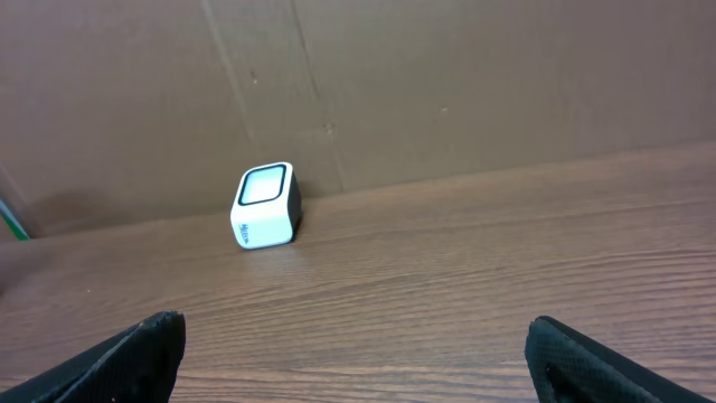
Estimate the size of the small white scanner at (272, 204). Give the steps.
Real size ≈ 10.7 cm
Opposite edges: (231, 213), (300, 199)
Apparent size = √((300 - 231)² + (213 - 199)²) = 70 px
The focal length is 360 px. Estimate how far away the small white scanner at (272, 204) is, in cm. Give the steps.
Distance = focal length · real size / apparent size = 360 · 10.7 / 70 = 55.0 cm
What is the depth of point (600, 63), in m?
0.502
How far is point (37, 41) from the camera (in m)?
0.649
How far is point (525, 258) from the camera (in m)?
0.386
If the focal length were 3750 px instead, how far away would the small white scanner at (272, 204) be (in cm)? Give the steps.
Distance = focal length · real size / apparent size = 3750 · 10.7 / 70 = 573.2 cm
